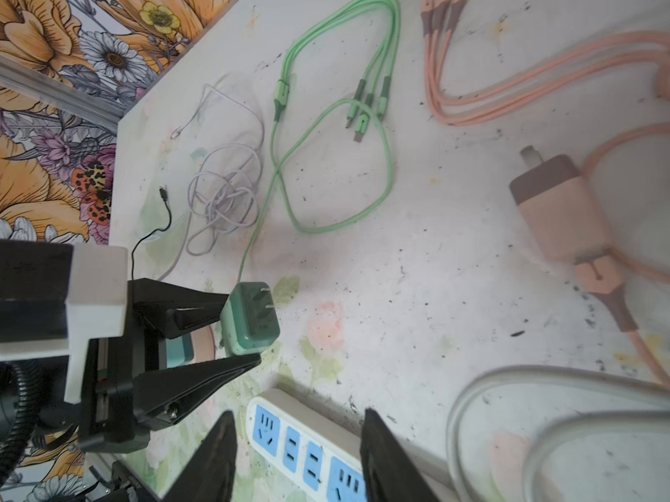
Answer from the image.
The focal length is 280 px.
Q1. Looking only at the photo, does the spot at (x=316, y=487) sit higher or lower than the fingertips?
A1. Lower

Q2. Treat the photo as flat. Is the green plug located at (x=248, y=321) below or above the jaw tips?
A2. Above

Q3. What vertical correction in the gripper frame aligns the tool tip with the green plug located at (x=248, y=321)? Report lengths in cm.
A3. Down by 2.9cm

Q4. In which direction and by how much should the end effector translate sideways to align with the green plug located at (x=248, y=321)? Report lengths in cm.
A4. Left by 3.5cm

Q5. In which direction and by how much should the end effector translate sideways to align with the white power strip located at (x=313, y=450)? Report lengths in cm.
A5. Right by 1.1cm

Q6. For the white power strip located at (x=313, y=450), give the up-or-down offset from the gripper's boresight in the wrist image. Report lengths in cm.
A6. Down by 15.0cm

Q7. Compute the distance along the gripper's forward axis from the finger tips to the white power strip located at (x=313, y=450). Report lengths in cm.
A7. About 8.4cm

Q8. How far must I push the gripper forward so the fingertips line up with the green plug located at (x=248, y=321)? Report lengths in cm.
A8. About 8.9cm

